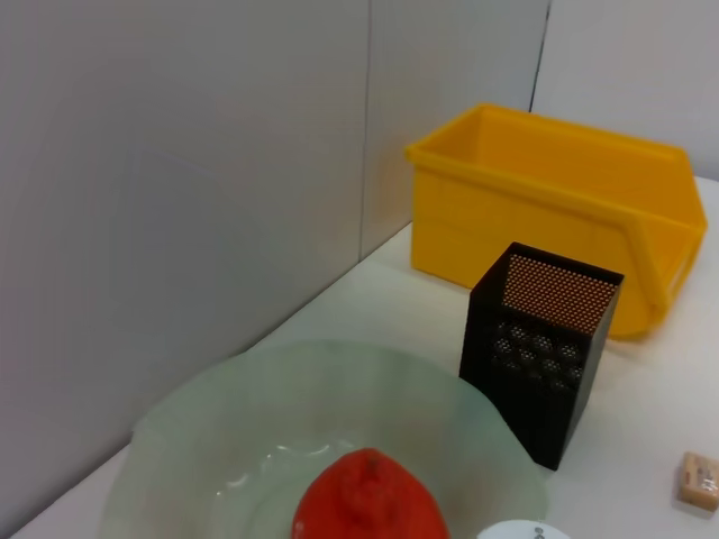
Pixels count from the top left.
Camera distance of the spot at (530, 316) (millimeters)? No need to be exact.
Its depth is about 384 millimeters.
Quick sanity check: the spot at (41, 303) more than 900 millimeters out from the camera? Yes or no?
no
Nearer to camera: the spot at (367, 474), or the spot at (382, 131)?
It's the spot at (367, 474).
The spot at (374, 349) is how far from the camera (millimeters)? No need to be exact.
Somewhere near 436 millimeters.
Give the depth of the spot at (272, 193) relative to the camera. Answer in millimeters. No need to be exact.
Roughly 480 millimeters from the viewpoint.
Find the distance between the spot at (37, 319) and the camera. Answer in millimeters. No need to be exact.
The depth is 348 millimeters.
